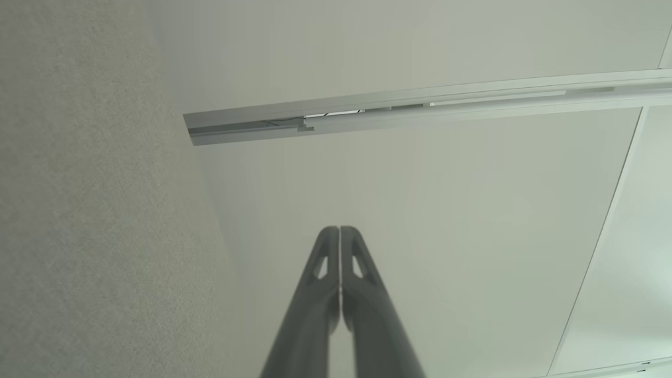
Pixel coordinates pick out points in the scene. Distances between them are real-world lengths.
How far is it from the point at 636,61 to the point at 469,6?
32.5cm

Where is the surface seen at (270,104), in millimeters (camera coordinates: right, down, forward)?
(-119, -151, 584)

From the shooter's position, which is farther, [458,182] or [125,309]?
[458,182]

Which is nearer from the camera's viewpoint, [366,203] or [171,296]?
[171,296]

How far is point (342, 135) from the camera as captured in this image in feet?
2.00

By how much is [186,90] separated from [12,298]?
504 millimetres

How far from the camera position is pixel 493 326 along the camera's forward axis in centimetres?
84.0

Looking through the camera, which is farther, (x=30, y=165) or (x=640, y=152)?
(x=640, y=152)

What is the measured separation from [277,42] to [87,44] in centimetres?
35.0

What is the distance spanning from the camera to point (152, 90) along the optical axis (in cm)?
29.9

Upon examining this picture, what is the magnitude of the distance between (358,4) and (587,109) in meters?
0.46

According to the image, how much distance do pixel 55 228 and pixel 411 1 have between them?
528 mm

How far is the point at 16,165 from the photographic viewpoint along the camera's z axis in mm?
156

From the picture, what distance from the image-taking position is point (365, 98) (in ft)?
1.89

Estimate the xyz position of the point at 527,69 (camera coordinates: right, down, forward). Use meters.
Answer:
(0.334, -0.209, 0.556)

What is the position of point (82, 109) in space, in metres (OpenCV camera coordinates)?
(-0.162, -0.051, 0.204)

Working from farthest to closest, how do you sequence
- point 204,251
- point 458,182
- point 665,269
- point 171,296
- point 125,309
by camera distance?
point 665,269, point 458,182, point 204,251, point 171,296, point 125,309

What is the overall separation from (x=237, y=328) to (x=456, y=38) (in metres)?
0.56

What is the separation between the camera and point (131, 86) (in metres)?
0.27

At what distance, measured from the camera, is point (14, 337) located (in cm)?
14.4

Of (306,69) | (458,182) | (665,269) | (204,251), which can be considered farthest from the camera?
(665,269)

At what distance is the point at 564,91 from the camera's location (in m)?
0.58

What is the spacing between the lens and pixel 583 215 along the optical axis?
0.69m
